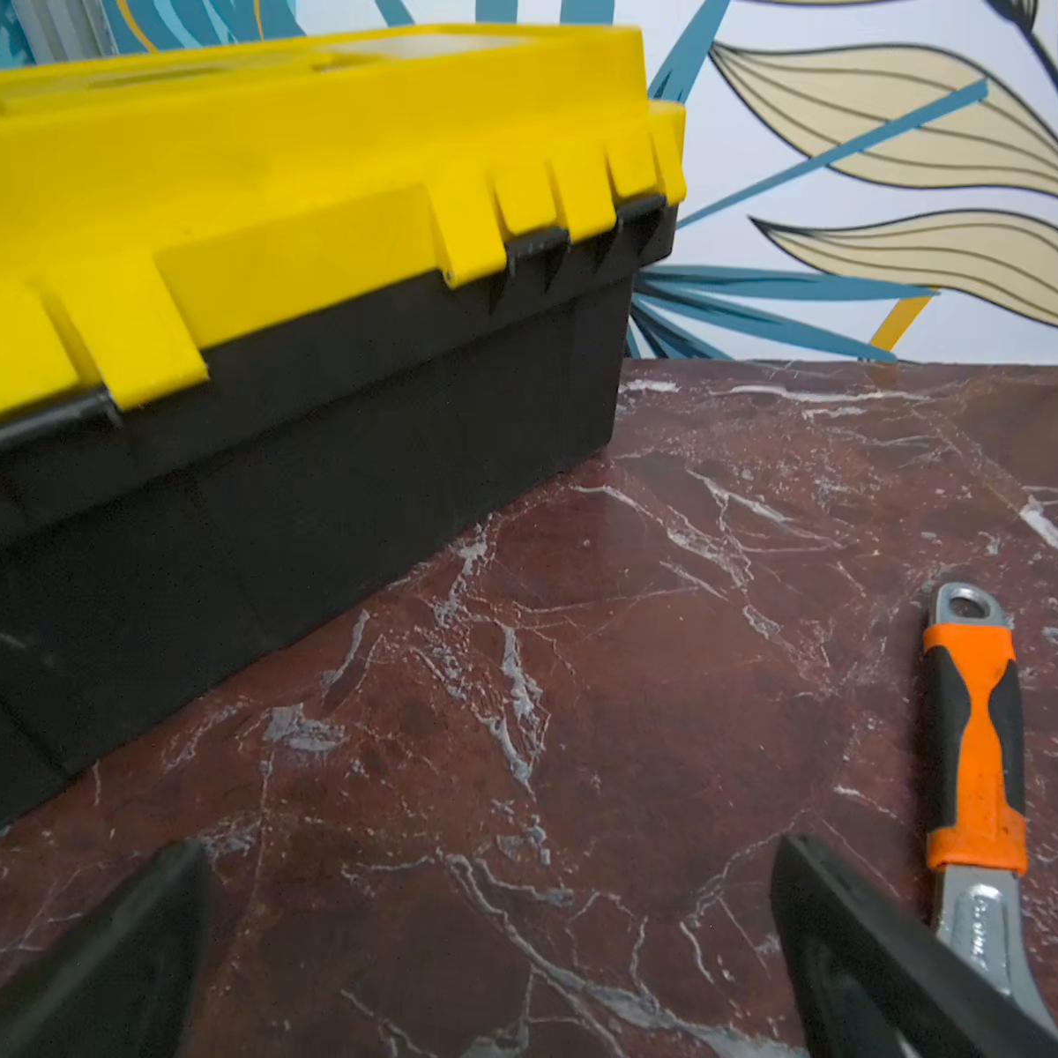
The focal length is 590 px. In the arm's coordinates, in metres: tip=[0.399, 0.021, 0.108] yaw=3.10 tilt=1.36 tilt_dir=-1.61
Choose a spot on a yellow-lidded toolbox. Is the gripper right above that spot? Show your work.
Yellow-lidded toolbox: at (101, 275)
Spot straight below the gripper: (493, 1039)
Gap right in the picture ~ -0.085 m
Gap up in the picture ~ 0.095 m
Picture right, in the arm's axes = (cos(yaw), sin(yaw)) = (cos(3.10), sin(3.10)) = (-0.999, 0.042)
Picture up, in the arm's axes = (-sin(yaw), cos(yaw)) = (-0.042, -0.999)
Move = gap right * picture right + gap up * picture up = -0.085 * (-0.999, 0.042) + 0.095 * (-0.042, -0.999) = (0.081, -0.098) m
Target = tip + move = (0.399, 0.021) + (0.081, -0.098) = (0.480, -0.077) m
Distance to move = sqrt(0.081**2 + (-0.098)**2) = 0.127 m
Lined up (within 0.02 m)? 0.127 >= 0.02, so no
